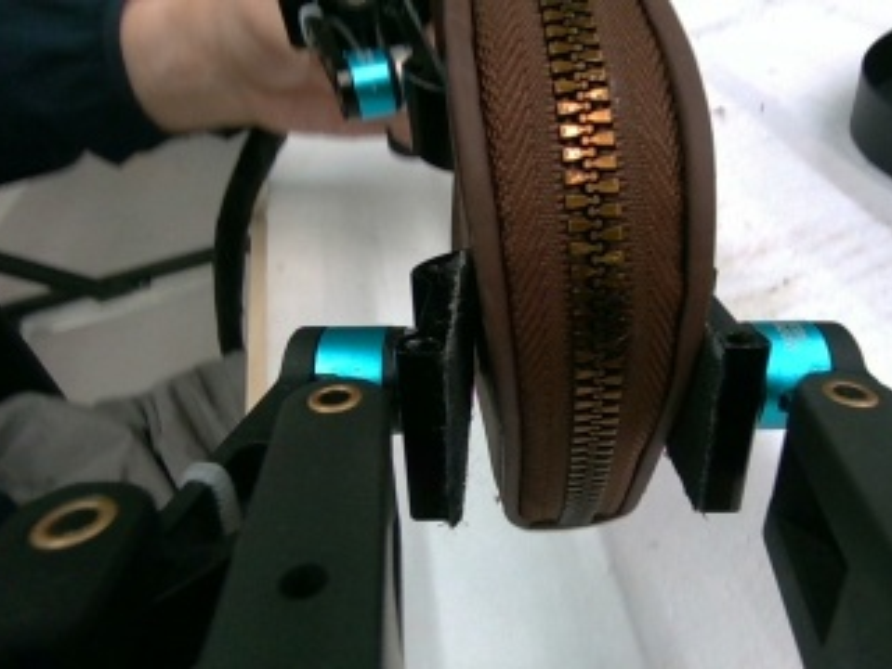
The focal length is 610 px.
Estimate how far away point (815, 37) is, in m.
0.385
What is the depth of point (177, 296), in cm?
172.4
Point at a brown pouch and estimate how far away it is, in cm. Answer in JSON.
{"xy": [578, 104], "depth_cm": 7.8}
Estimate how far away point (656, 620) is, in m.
0.156
